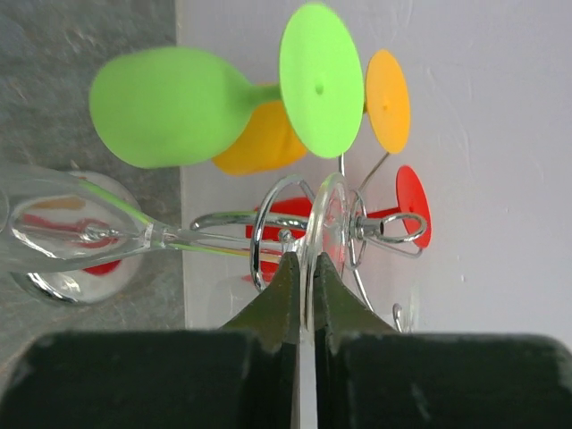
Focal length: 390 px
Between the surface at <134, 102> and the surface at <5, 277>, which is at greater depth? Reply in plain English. Between the surface at <5, 277> and the surface at <134, 102>, the one that lies farther from the camera is the surface at <5, 277>.
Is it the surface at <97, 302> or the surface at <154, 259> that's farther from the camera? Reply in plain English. Checking the surface at <97, 302> against the surface at <154, 259>, the farther from the camera turns out to be the surface at <154, 259>.
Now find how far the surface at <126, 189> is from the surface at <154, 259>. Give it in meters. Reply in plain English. As the crow flies, the surface at <154, 259> to the surface at <126, 189> is 0.100 m.
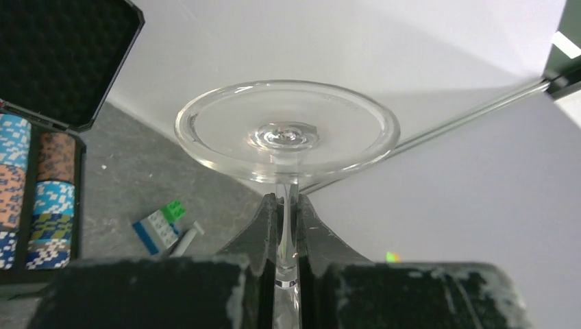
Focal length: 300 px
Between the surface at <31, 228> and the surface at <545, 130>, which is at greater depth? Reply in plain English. Between the surface at <545, 130> and the surface at <31, 228>, the one that lies farther from the camera is the surface at <545, 130>.
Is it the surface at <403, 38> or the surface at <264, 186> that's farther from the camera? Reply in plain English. Checking the surface at <403, 38> against the surface at <264, 186>, the farther from the camera turns out to be the surface at <264, 186>.
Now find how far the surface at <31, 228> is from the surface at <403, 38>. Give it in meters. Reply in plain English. As the crow flies, the surface at <403, 38> to the surface at <31, 228> is 0.727 m.
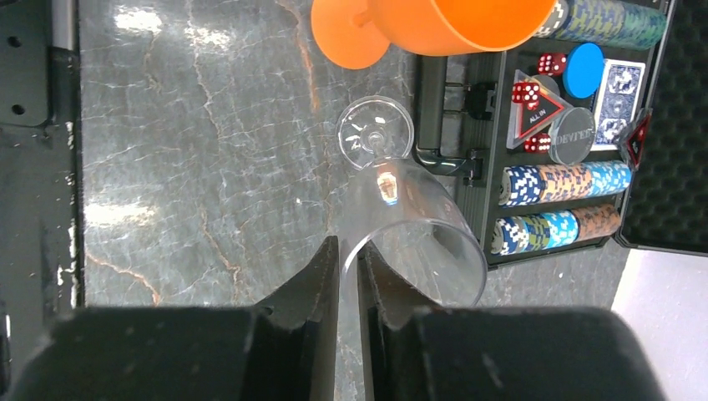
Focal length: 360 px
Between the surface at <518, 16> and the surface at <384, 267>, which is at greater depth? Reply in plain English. Between the surface at <384, 267> and the surface at <518, 16>, the one that lies farther from the camera is the surface at <518, 16>.
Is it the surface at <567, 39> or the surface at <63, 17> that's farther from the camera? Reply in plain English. Checking the surface at <567, 39> against the surface at <63, 17>, the farther from the camera turns out to be the surface at <567, 39>.
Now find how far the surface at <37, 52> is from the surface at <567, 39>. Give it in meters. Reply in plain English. As the crow flies, the surface at <567, 39> to the surface at <37, 52> is 0.412 m.
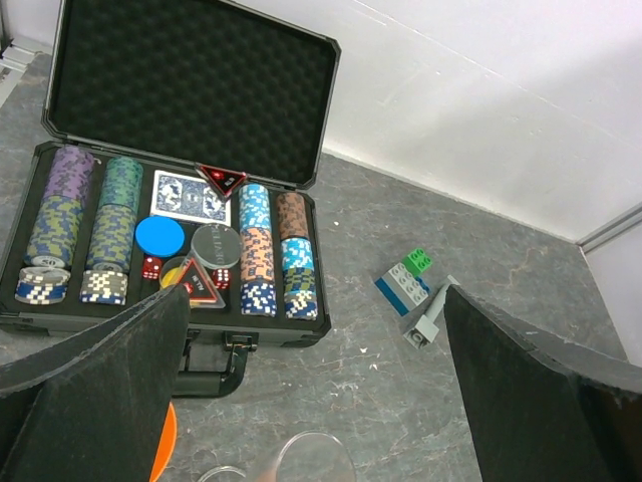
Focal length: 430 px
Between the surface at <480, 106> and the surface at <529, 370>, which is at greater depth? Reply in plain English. Between the surface at <529, 370> and the surface at <480, 106>, the one that lies farther from the camera is the surface at <480, 106>.
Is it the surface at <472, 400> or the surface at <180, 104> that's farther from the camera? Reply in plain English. Checking the surface at <472, 400> against the surface at <180, 104>, the farther from the camera turns out to be the surface at <180, 104>.
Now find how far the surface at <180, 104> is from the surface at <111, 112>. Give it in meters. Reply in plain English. As the crow flies, the surface at <111, 112> to the surface at <180, 104> is 0.079 m.
